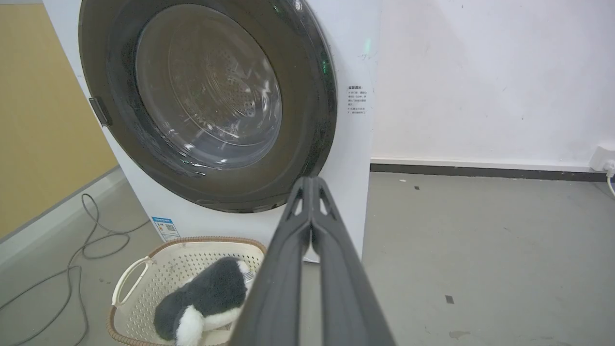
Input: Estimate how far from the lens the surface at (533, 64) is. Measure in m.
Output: 0.718m
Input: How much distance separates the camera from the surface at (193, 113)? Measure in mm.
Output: 510mm
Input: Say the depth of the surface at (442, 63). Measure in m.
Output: 0.769m
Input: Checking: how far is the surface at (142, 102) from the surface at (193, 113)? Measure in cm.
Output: 9.7cm
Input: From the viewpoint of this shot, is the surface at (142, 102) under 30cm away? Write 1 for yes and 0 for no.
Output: 0
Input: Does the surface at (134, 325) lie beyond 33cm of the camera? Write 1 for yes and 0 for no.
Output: 1
